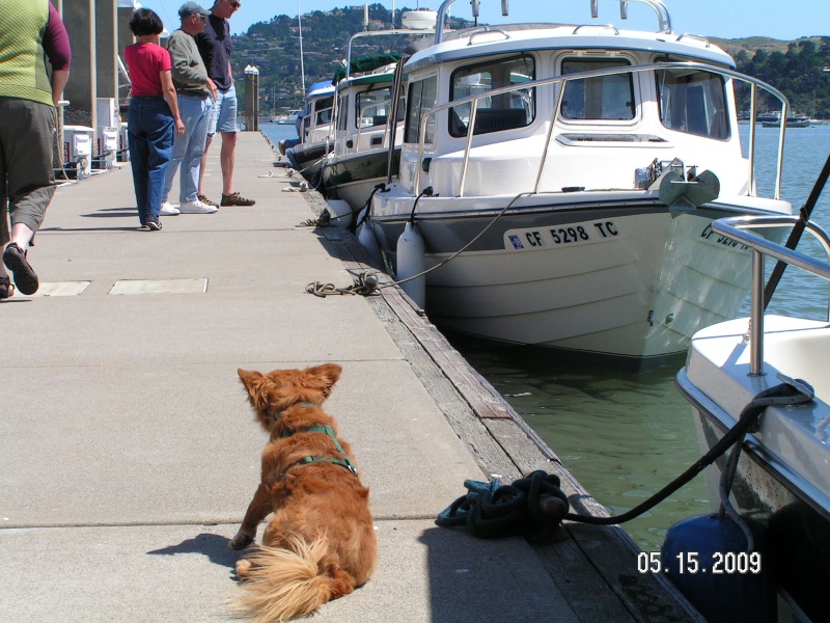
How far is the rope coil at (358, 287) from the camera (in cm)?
858.4
